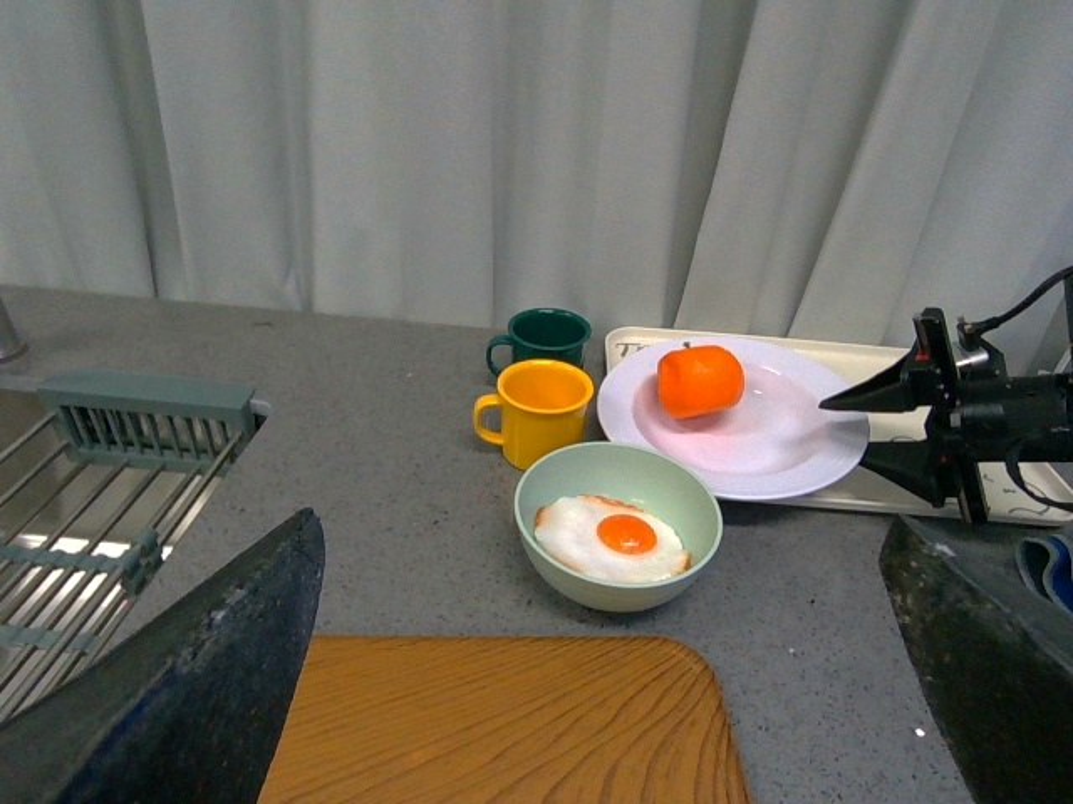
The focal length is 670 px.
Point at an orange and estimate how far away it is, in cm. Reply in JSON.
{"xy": [701, 377], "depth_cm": 56.3}
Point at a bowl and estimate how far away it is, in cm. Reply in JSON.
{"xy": [639, 476], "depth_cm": 49.1}
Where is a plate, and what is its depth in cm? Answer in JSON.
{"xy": [773, 448], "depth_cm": 59.3}
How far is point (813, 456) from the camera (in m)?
0.545
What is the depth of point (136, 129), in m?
0.692
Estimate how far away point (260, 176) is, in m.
0.689
